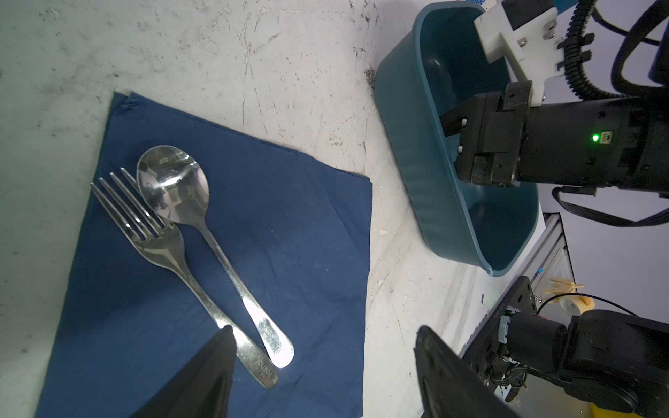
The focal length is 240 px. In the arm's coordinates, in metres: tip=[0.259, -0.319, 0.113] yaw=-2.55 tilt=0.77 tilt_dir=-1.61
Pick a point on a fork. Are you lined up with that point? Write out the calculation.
Fork: pixel (156, 242)
Going straight down, the gripper lands at: (263, 295)
Error right in the image ≈ -0.067 m
Error up in the image ≈ 0.037 m
Image right, in the arm's axes = (cos(yaw), sin(yaw)) = (cos(-2.55), sin(-2.55)) = (-0.830, -0.558)
Image up, in the arm's axes = (-sin(yaw), cos(yaw)) = (0.558, -0.830)
Move = error right × image right + error up × image up = -0.067 × (-0.830, -0.558) + 0.037 × (0.558, -0.830) = (0.076, 0.007) m
Target = tip + move = (0.259, -0.319) + (0.076, 0.007) = (0.335, -0.312) m
Length of the move = √(0.076² + 0.007²) = 0.076 m
Lined up (within 0.02 m)? 0.076 ≥ 0.02, so no
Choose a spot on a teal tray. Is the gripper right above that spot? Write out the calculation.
Teal tray: pixel (475, 241)
Going straight down, the gripper lands at: (263, 295)
Error right in the image ≈ 0.168 m
Error up in the image ≈ 0.035 m
Image right, in the arm's axes = (cos(yaw), sin(yaw)) = (cos(-2.55), sin(-2.55)) = (-0.830, -0.558)
Image up, in the arm's axes = (-sin(yaw), cos(yaw)) = (0.558, -0.830)
Move = error right × image right + error up × image up = 0.168 × (-0.830, -0.558) + 0.035 × (0.558, -0.830) = (-0.120, -0.123) m
Target = tip + move = (0.259, -0.319) + (-0.120, -0.123) = (0.139, -0.442) m
Length of the move = √((-0.120)² + (-0.123)²) = 0.172 m
Lined up (within 0.02 m)? 0.172 ≥ 0.02, so no
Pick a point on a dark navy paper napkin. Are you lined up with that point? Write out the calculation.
Dark navy paper napkin: pixel (289, 215)
Going straight down, the gripper lands at: (263, 295)
Error right in the image ≈ 0.018 m
Error up in the image ≈ 0.055 m
Image right, in the arm's axes = (cos(yaw), sin(yaw)) = (cos(-2.55), sin(-2.55)) = (-0.830, -0.558)
Image up, in the arm's axes = (-sin(yaw), cos(yaw)) = (0.558, -0.830)
Move = error right × image right + error up × image up = 0.018 × (-0.830, -0.558) + 0.055 × (0.558, -0.830) = (0.016, -0.056) m
Target = tip + move = (0.259, -0.319) + (0.016, -0.056) = (0.275, -0.375) m
Length of the move = √(0.016² + (-0.056)²) = 0.058 m
Lined up (within 0.02 m)? 0.058 ≥ 0.02, so no
